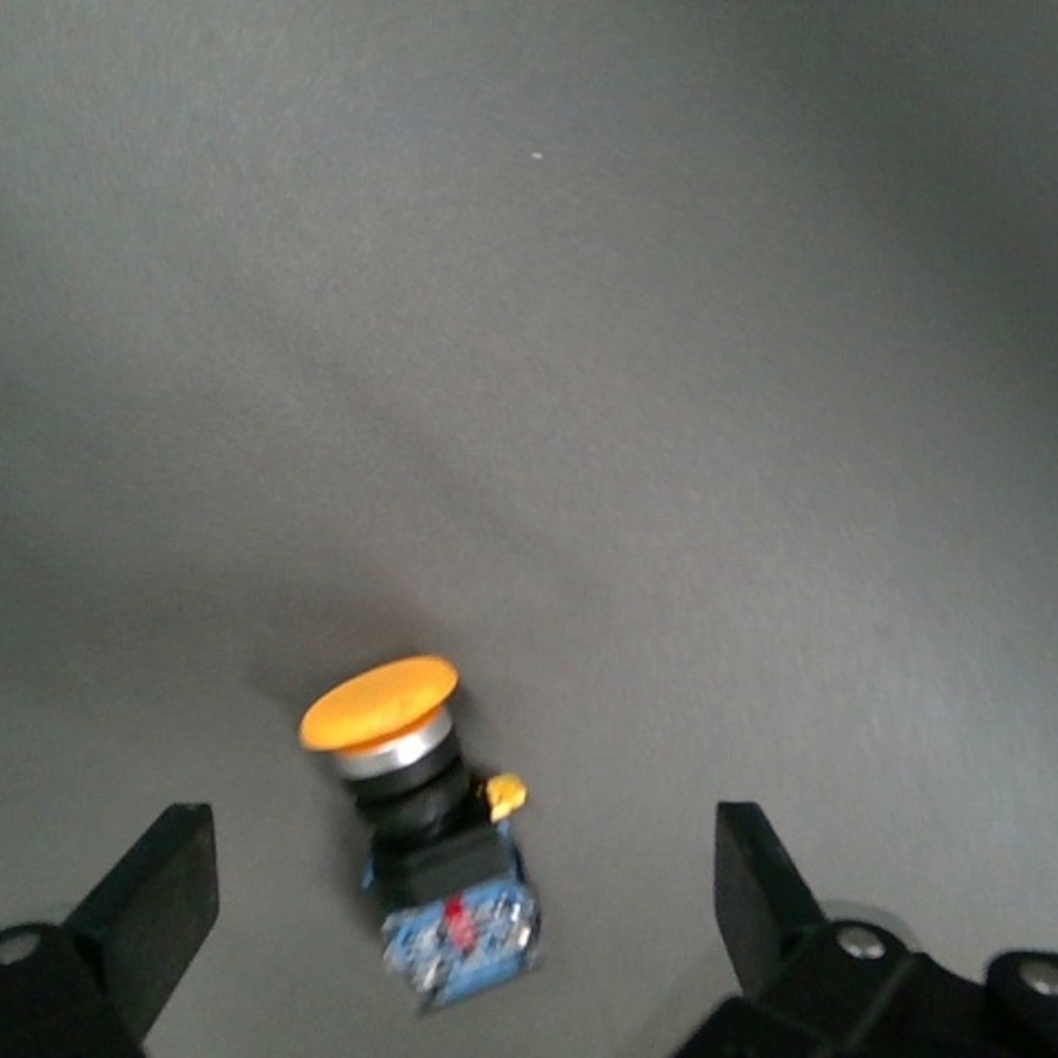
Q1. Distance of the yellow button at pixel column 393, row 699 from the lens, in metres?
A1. About 0.20 m.

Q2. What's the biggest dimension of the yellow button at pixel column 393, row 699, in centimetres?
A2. Estimated 4 cm.

